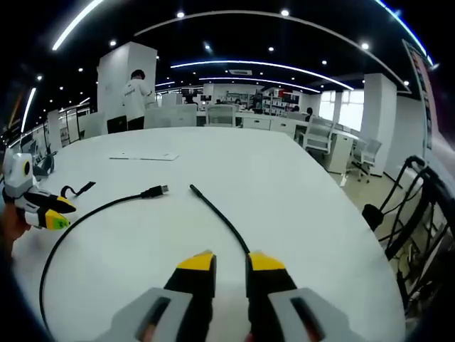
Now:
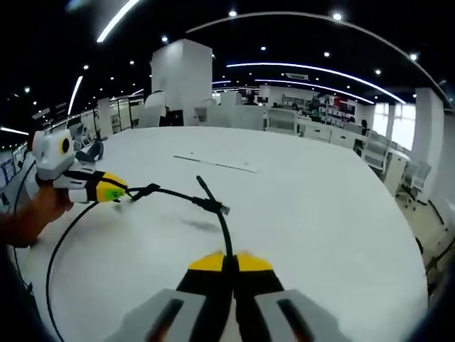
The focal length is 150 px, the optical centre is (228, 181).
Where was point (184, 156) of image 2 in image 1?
[117, 157]
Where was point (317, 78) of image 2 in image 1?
[261, 73]
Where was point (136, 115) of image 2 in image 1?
[83, 126]
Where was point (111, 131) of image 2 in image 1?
[61, 145]
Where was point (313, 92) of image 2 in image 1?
[257, 86]
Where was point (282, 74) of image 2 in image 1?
[226, 71]
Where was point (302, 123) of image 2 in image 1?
[243, 116]
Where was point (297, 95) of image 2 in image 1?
[241, 91]
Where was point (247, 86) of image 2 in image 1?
[190, 86]
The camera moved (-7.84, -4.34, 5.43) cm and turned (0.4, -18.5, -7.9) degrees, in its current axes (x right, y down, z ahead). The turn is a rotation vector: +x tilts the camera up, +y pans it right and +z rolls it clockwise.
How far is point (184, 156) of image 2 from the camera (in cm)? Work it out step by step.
Same point in image 1: (117, 157)
Lens distortion: too large to triangulate
Estimated depth ~ 45.3 cm
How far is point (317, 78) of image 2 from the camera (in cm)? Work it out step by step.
Same point in image 1: (261, 73)
Lens distortion: too large to triangulate
Estimated depth ~ 410.3 cm
